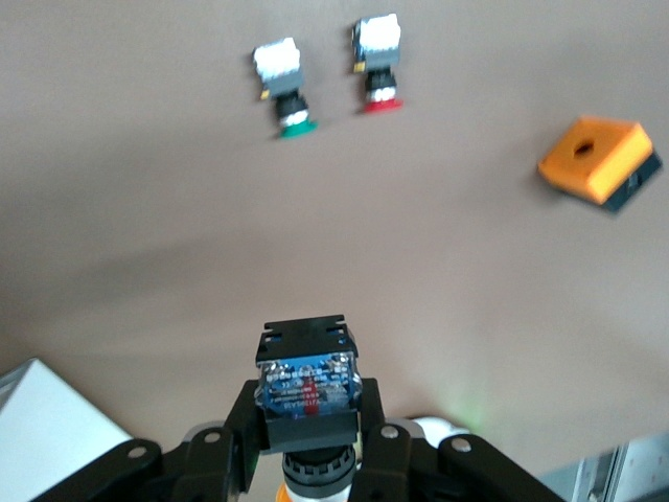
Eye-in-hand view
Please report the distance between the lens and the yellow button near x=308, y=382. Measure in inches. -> The yellow button near x=308, y=382 sits about 5.5 in away.
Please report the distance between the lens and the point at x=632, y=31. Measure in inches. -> The point at x=632, y=31 sits about 16.9 in away.
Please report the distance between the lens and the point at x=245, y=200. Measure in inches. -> The point at x=245, y=200 sits about 15.9 in away.
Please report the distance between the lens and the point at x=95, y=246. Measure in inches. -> The point at x=95, y=246 sits about 15.2 in away.
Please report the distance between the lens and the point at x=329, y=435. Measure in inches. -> The point at x=329, y=435 sits about 5.6 in away.
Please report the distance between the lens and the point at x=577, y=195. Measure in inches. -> The point at x=577, y=195 sits about 18.3 in away.
